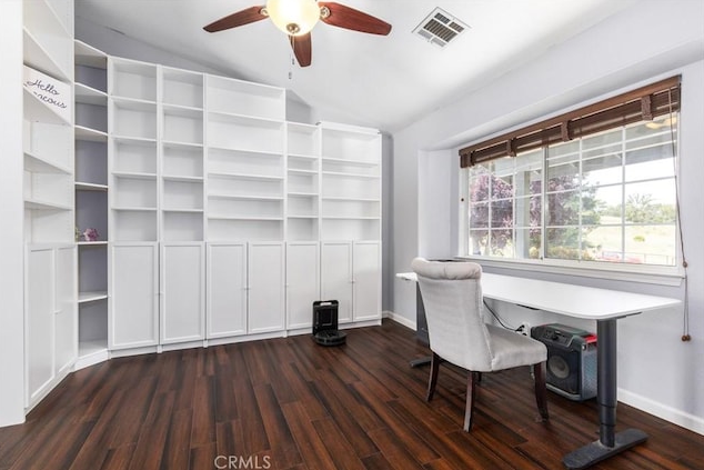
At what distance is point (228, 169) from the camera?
12.0 ft

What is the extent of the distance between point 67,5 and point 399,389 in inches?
154

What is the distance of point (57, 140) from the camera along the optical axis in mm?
2537

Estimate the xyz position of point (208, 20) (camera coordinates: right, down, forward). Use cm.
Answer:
(-128, -190, 291)

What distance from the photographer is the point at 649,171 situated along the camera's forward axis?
7.43 ft

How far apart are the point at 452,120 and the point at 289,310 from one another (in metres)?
2.73

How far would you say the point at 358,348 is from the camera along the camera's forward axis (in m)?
3.31

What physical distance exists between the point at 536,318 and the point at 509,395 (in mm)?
801

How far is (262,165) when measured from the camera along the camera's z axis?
3863 mm

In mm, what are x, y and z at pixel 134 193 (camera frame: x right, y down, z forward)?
(-2205, -418, 3317)

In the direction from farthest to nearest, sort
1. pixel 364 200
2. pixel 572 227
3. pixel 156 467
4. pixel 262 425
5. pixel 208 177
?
pixel 364 200 → pixel 208 177 → pixel 572 227 → pixel 262 425 → pixel 156 467

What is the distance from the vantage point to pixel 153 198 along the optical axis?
3.36m

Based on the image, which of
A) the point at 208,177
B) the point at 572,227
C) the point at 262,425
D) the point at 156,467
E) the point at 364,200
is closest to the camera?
the point at 156,467

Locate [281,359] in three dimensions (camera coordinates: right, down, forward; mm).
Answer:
(-647, 1137, 2998)

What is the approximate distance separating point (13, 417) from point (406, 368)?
2634 mm

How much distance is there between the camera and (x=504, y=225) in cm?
344

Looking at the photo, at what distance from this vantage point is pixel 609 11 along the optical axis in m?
2.08

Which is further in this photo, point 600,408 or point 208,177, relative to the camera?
point 208,177

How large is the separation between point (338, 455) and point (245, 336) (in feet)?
6.87

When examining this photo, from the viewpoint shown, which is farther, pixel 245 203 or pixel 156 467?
pixel 245 203

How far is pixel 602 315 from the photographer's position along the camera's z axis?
153 cm

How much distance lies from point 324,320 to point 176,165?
2327 mm

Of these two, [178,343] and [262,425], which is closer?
[262,425]
